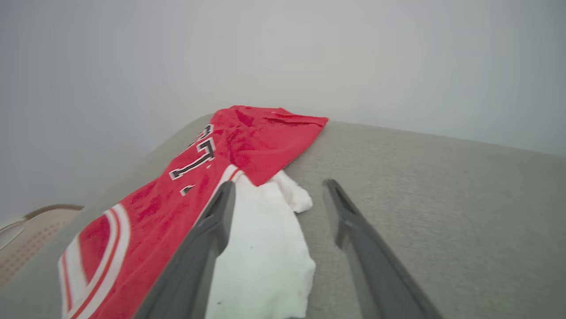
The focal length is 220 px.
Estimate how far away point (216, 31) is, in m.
0.55
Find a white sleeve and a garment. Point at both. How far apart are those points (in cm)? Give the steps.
White sleeve: pixel (297, 198), depth ≈ 23.9 cm
Garment: pixel (111, 251), depth ≈ 19.6 cm
Difference across the image ≈ 18.0 cm
Depth difference = 23.9 - 19.6 = 4.3 cm
Distance = √(difference across the image² + depth difference²) = √(18.0² + 4.3²) = 18.5 cm
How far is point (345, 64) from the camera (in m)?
0.54
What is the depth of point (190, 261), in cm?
6.5
